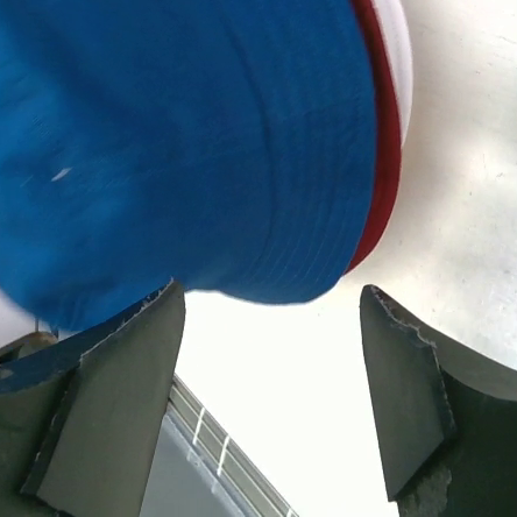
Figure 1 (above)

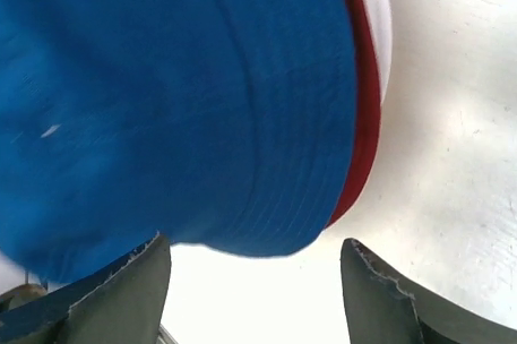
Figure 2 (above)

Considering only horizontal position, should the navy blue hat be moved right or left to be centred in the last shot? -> Right.
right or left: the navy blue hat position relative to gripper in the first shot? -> Left.
